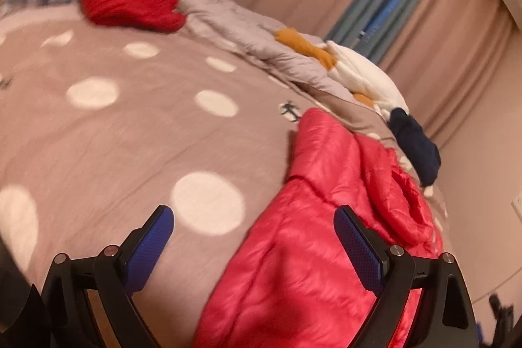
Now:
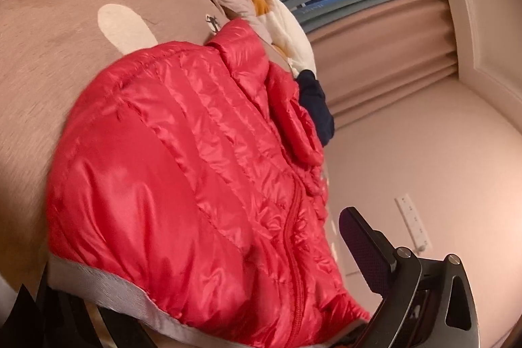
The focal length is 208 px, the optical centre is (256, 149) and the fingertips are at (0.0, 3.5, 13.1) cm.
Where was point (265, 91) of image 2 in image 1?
[363, 187]
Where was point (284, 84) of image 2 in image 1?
[380, 173]
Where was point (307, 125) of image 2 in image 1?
[412, 194]
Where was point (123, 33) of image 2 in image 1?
[204, 210]
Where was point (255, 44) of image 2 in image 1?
[337, 137]
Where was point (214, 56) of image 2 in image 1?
[305, 190]
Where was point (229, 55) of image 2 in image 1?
[317, 179]
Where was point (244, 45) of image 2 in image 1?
[327, 151]
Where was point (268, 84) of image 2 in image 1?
[364, 177]
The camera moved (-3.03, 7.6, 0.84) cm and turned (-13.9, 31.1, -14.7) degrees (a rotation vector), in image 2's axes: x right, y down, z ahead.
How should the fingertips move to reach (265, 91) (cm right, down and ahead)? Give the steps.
In image 1: (363, 187)
Lens distortion: too large to triangulate
Depth by eye: about 27.5 cm
Right of the camera: about 1.3 cm
Down from the camera: about -7.9 cm
From the fingertips = (right, down, depth) - fingertips = (1.3, -7.9, 27.5) - (0.0, 3.5, 13.1) = (1.3, -11.4, 14.4) cm
If I closed now, would that point be between the fingertips? no
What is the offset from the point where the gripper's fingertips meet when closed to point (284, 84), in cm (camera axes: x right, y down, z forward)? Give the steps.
In image 1: (380, 173)
Lens distortion: too large to triangulate
Depth by eye: about 31.0 cm
Right of the camera: about 4.4 cm
Down from the camera: about -10.2 cm
From the fingertips = (right, down, depth) - fingertips = (4.4, -10.2, 31.0) - (0.0, 3.5, 13.1) = (4.4, -13.7, 17.9) cm
If I closed now, would that point be between the fingertips? no
